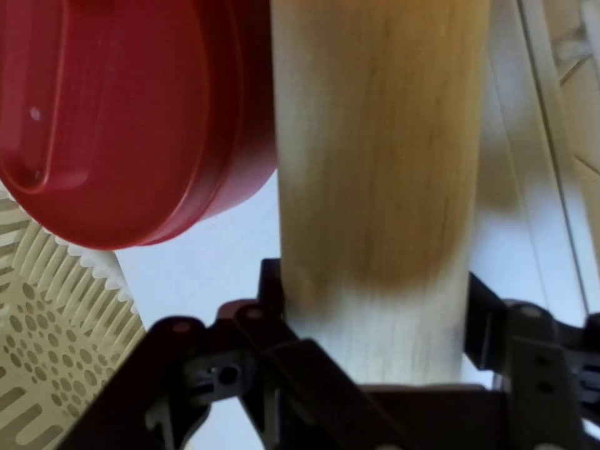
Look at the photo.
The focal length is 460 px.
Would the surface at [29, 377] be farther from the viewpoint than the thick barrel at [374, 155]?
yep
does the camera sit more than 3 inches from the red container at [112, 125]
yep
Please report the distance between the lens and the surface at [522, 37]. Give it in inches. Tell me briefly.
Relative to the camera, the surface at [522, 37] sits at a depth of 5.7 inches.
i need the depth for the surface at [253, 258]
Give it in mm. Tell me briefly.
From the viewpoint of this photo, the surface at [253, 258] is 213 millimeters away.
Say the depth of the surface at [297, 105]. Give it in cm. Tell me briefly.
The distance between the lens and the surface at [297, 105] is 11.4 centimeters.
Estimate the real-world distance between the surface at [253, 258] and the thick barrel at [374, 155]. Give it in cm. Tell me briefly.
The straight-line distance between the surface at [253, 258] and the thick barrel at [374, 155] is 11.5 centimeters.
